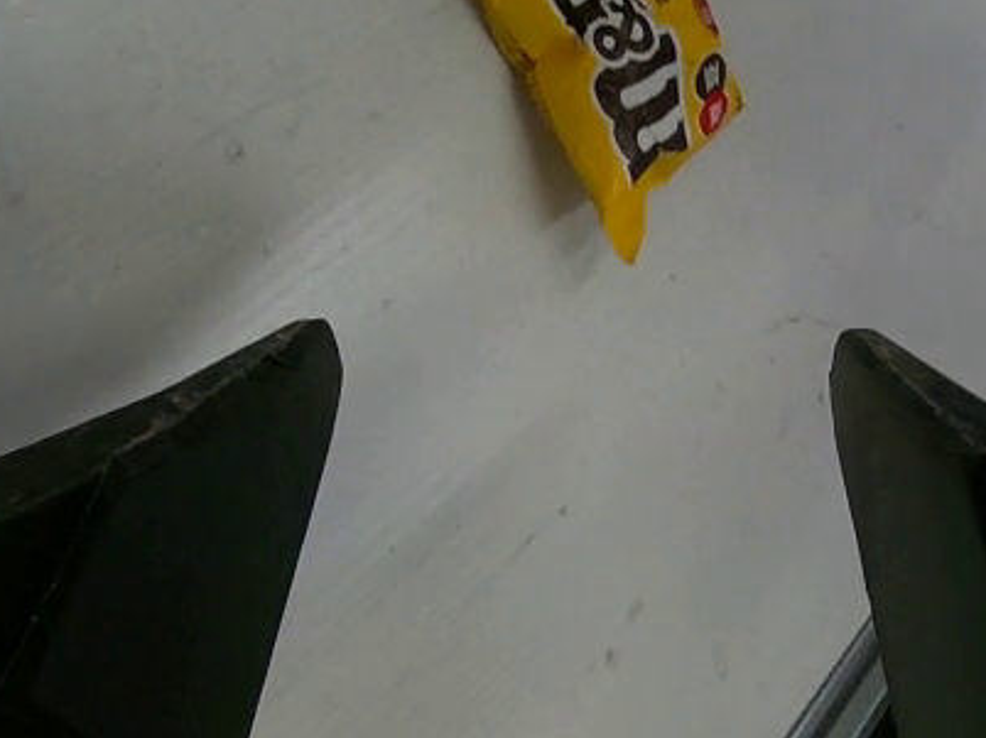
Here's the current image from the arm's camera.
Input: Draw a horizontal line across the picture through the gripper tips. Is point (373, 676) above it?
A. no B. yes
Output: A. no
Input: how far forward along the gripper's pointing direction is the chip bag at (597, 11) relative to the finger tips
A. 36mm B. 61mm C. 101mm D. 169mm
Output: C. 101mm
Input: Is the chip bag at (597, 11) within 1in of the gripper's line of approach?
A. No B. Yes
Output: B. Yes
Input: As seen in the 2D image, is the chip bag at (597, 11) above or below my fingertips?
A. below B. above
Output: B. above
